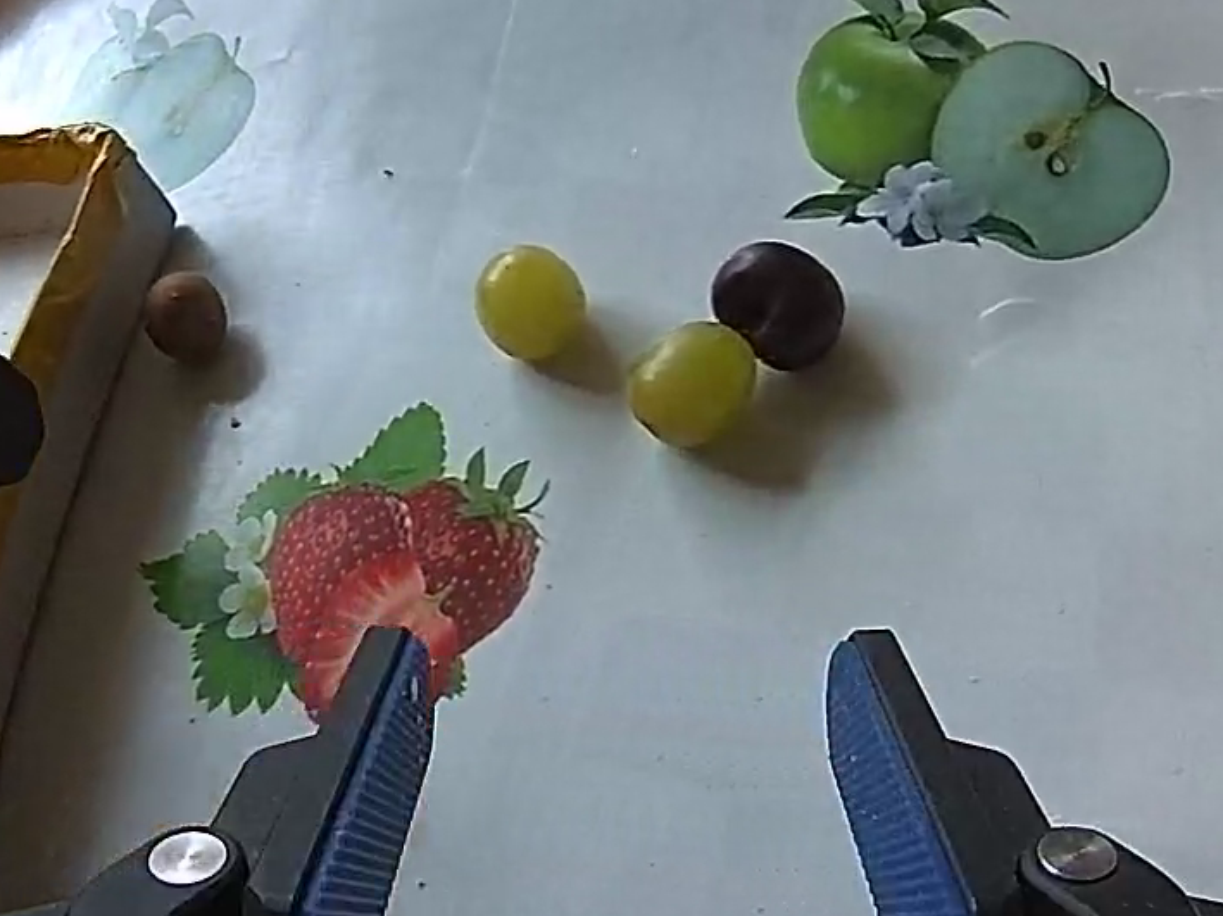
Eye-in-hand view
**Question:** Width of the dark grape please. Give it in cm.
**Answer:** roughly 2.8cm

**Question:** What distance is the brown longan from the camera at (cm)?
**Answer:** About 24.6cm.

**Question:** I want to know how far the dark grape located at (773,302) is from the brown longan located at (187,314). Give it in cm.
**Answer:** Straight line: 14.2cm.

